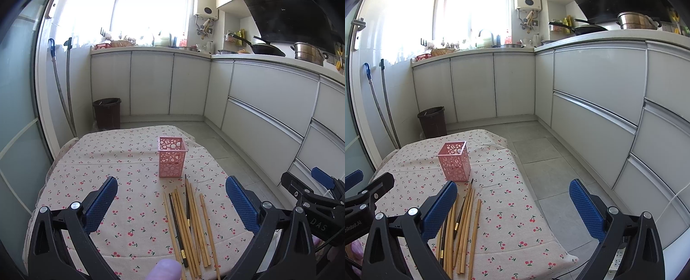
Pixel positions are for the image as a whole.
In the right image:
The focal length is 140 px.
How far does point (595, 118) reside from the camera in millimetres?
613

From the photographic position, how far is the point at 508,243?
223 mm

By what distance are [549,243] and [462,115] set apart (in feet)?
4.274

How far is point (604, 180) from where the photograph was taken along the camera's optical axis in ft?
1.917

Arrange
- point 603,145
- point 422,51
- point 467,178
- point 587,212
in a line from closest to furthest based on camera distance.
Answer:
1. point 587,212
2. point 467,178
3. point 603,145
4. point 422,51

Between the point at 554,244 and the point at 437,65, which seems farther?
the point at 437,65

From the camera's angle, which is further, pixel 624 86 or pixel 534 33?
pixel 534 33

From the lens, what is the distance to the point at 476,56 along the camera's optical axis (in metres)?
1.054

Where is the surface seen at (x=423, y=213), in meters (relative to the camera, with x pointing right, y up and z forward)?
(-0.056, -0.043, 0.060)

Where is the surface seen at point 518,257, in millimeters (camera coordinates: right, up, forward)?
(5, -221, 195)

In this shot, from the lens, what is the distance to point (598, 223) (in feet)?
0.199

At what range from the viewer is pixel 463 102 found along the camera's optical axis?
4.018 feet

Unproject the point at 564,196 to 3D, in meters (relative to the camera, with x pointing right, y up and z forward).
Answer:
(0.237, -0.280, 0.624)

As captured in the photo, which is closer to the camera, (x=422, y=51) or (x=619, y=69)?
(x=619, y=69)

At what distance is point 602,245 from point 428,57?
158.3cm

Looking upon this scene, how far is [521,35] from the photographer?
1465 millimetres

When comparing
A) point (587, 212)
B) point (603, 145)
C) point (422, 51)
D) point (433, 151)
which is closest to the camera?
point (587, 212)

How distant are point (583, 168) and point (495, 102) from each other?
0.974 m

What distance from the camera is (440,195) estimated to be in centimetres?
8.0

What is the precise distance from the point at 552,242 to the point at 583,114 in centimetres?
66.3

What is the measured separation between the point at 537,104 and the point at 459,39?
1343mm

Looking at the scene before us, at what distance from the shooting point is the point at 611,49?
396 mm

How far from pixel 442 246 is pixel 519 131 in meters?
1.136
